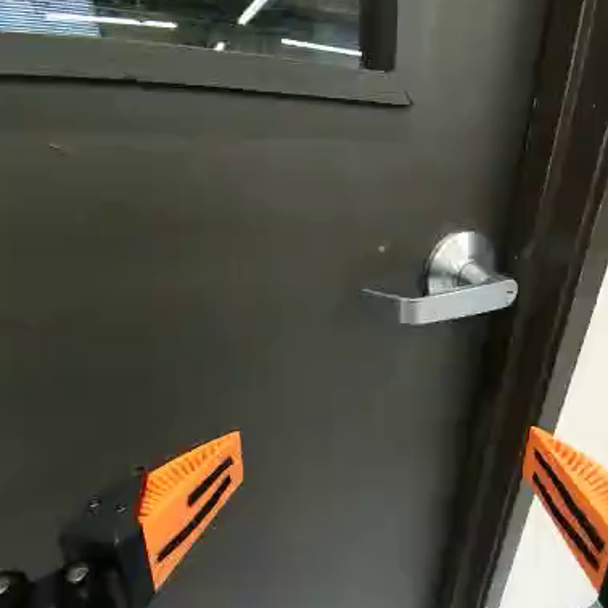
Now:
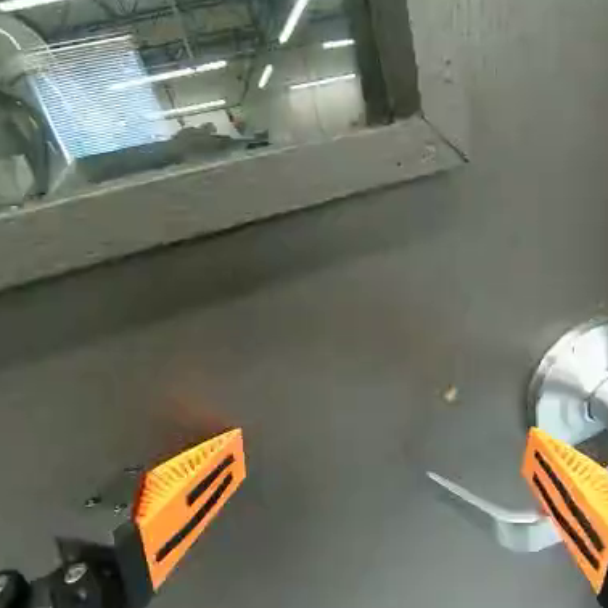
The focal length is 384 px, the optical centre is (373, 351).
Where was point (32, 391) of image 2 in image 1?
[160, 148]
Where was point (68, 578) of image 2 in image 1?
on the gripper
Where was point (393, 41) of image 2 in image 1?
[386, 28]
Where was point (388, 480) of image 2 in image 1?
[335, 294]
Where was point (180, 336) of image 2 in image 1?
[246, 146]
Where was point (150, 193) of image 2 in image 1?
[260, 58]
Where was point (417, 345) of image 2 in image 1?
[368, 204]
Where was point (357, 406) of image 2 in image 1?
[328, 232]
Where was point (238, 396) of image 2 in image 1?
[266, 197]
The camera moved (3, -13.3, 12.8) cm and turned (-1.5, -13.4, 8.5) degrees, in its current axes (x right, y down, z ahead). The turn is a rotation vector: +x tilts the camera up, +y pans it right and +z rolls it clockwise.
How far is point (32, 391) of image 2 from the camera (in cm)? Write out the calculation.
Same point in image 1: (160, 148)
Lens distortion: small
Without the rotation = (160, 148) rotated by (1.5, 13.4, -8.5) degrees = (239, 181)
Parallax in y = 181 - 391 = -210 px
Pixels from centre = 181 - 351 = -170 px
Depth = (focal length * move down - pixels from centre * move ahead) / parallax = (384 * (-13.3) - (-170) * 12.8) / (-210) = (-5107.2 - (-2176)) / (-210) = -2931.2 / (-210) = 14.0 cm
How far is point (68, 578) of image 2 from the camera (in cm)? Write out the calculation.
Same point in image 1: it moves with the camera, so can't triangulate
Depth by eye ~ 9.9 cm
